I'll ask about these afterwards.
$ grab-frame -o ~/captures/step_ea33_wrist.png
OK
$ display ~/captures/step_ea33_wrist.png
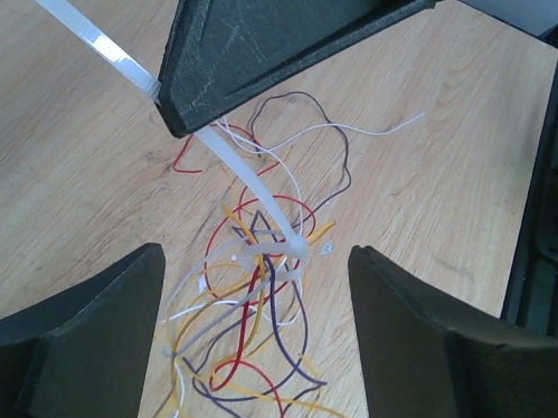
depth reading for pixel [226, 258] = 37.5 centimetres.
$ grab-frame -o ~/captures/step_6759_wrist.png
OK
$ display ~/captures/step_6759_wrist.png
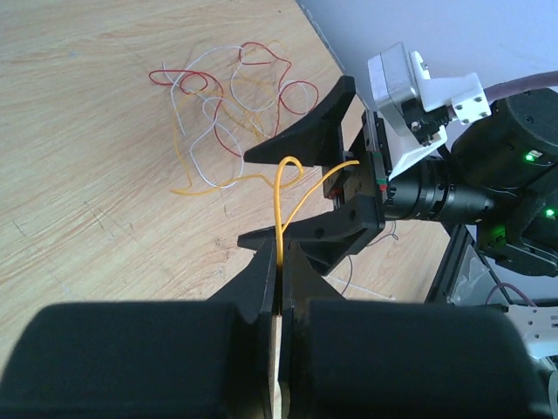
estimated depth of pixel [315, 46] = 64.3 centimetres.
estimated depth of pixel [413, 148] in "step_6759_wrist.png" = 21.4 centimetres.
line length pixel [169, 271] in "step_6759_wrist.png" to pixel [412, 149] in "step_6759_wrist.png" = 28.2 centimetres.
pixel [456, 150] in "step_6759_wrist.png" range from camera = 25.5 centimetres.
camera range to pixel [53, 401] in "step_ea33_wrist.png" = 6.9 centimetres.
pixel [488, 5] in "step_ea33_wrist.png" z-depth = 67.9 centimetres.
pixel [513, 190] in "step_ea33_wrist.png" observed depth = 48.1 centimetres.
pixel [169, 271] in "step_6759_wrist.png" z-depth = 37.6 centimetres.
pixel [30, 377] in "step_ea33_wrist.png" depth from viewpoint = 6.2 centimetres.
